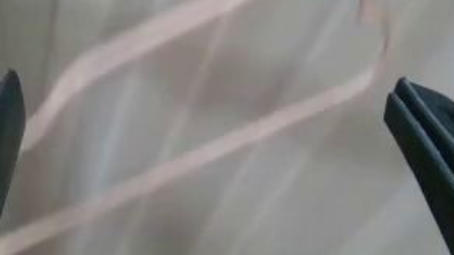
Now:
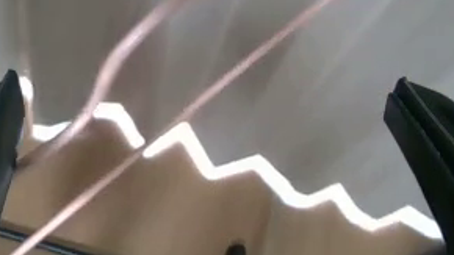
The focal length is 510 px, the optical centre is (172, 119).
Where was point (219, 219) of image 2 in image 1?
out of view
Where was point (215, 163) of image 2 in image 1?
out of view
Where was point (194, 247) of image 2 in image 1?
out of view
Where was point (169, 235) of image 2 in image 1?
out of view
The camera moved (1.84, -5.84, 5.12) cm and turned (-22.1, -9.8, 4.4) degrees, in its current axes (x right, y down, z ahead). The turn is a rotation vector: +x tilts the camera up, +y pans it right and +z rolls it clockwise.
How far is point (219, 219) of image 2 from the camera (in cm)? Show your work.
In image 1: out of view, so can't triangulate
Depth ~ 104.3 cm
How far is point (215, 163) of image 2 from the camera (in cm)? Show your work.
In image 1: out of view, so can't triangulate
Depth ~ 109.5 cm
